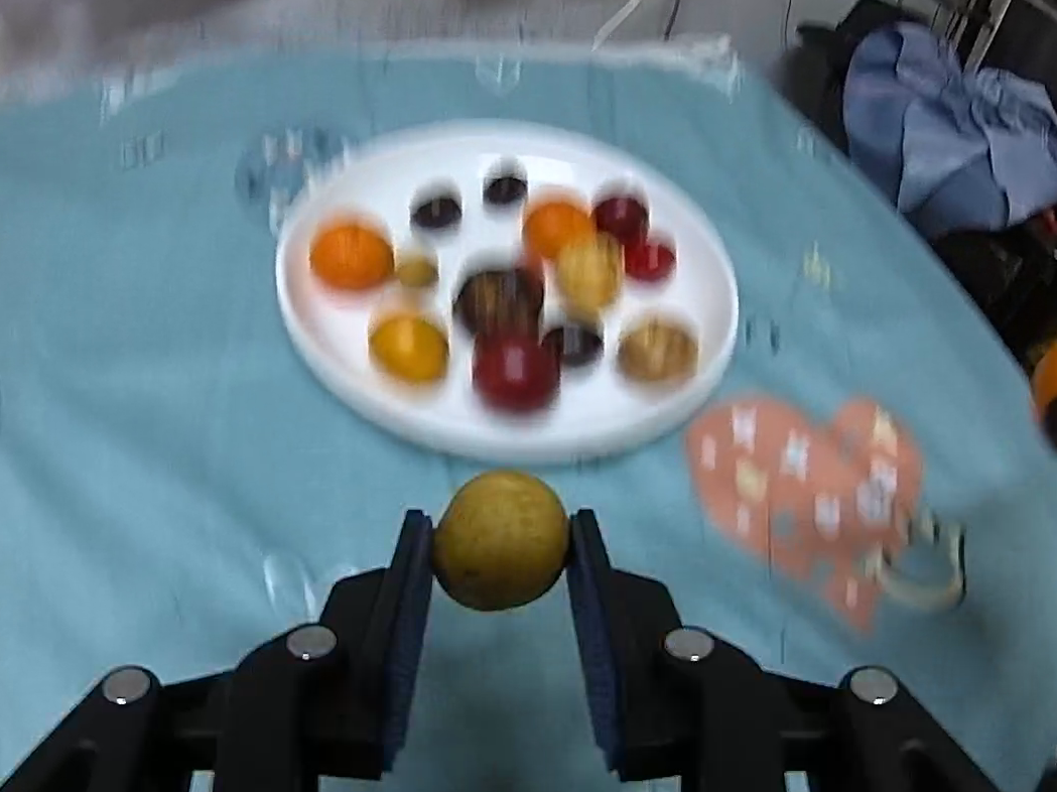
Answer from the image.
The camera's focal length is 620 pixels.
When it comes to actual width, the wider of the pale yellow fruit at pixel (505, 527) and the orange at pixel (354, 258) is the orange.
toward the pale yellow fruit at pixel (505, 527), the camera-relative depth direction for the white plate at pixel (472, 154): closer
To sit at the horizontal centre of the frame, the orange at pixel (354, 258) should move right.
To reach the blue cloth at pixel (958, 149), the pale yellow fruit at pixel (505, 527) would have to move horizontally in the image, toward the right.
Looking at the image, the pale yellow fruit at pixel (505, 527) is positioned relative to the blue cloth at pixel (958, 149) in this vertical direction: down.
